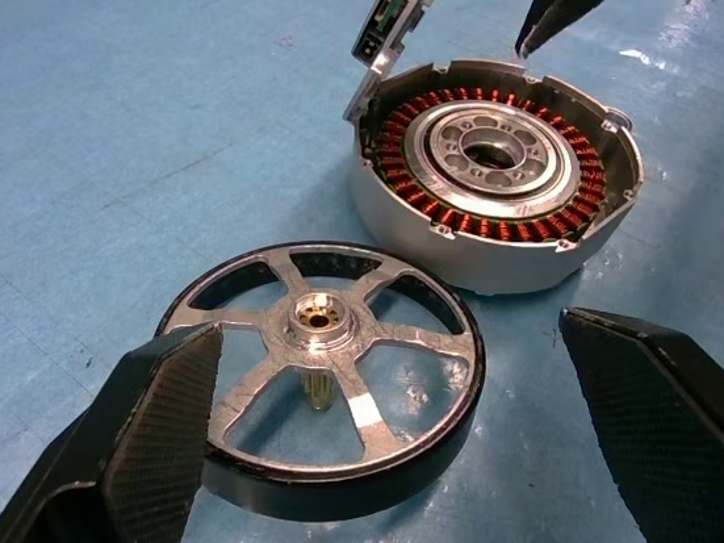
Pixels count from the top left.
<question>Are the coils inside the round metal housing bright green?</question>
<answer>No, the coils inside the round metal housing are a reddish copper color.</answer>
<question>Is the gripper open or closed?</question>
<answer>The gripper is open, with its two black fingers spread apart.</answer>
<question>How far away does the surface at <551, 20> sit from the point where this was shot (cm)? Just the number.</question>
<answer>13.4</answer>
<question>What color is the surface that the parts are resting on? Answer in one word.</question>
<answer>Blue</answer>
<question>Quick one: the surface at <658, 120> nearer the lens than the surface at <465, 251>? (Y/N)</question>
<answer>N.</answer>
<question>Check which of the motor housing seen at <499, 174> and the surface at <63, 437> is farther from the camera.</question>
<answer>motor housing seen at <499, 174></answer>
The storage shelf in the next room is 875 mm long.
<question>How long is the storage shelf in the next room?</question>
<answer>The storage shelf in the next room is 875 mm long.</answer>
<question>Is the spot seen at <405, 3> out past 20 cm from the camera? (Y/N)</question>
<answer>N.</answer>
